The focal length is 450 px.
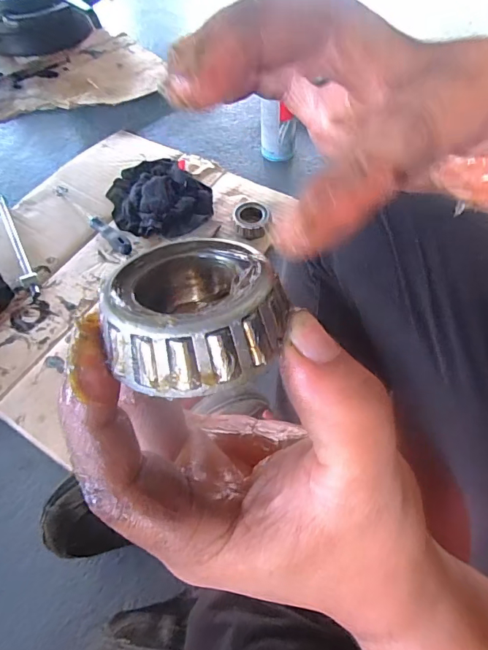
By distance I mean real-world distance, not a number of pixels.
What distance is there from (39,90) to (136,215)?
514 mm

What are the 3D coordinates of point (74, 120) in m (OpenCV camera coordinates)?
(-0.360, -0.434, 0.944)

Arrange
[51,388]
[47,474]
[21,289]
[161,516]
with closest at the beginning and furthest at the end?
[161,516] < [47,474] < [51,388] < [21,289]

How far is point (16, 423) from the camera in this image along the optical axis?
60.3 cm

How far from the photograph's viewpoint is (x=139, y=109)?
948 millimetres

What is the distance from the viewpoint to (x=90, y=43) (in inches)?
44.32

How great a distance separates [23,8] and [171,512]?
123.1cm

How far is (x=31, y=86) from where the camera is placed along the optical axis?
1.038m

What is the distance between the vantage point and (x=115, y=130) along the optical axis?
0.940m

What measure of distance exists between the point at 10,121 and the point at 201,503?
3.566 ft

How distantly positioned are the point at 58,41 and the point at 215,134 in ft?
1.689

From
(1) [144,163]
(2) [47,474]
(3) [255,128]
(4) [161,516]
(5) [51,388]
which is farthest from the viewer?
(3) [255,128]

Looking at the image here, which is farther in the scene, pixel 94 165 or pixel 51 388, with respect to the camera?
pixel 94 165

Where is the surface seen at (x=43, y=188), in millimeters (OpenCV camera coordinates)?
(-368, -250, 819)

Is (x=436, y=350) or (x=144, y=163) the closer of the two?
(x=436, y=350)

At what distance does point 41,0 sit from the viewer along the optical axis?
971 millimetres

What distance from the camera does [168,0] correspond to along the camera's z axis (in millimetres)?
1316

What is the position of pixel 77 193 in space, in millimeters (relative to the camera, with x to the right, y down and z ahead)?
(-303, -241, 814)

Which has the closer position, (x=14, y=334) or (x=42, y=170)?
(x=14, y=334)

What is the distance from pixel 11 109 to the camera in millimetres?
995

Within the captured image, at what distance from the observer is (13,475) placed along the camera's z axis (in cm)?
56.7

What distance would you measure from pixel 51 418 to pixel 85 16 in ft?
3.039

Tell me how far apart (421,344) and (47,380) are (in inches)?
19.66
